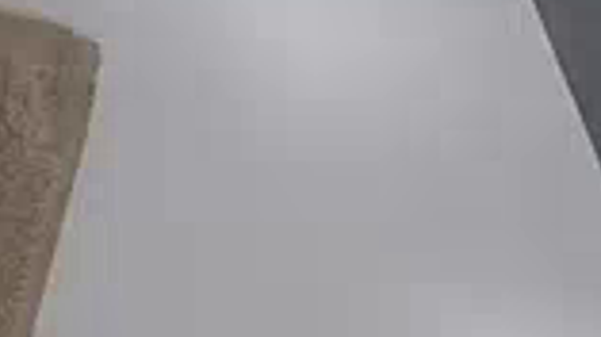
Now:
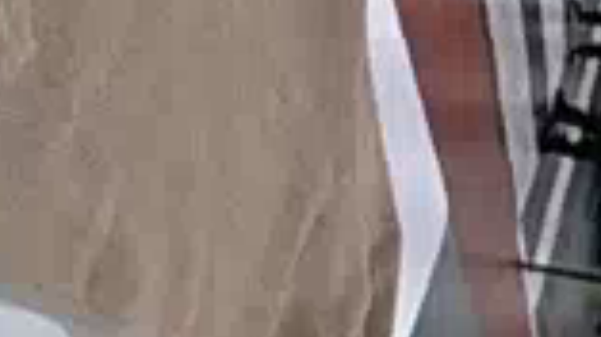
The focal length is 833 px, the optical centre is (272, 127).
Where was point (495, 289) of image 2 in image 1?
out of view
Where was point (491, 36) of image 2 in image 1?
out of view
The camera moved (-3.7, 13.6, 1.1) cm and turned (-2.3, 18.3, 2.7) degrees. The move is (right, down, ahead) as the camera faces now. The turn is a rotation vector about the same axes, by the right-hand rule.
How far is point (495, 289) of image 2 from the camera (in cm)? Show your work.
Same point in image 1: out of view, so can't triangulate
Depth by eye: about 509.9 cm
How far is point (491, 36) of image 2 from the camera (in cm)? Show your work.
Same point in image 1: out of view, so can't triangulate
Depth by eye: about 424.2 cm
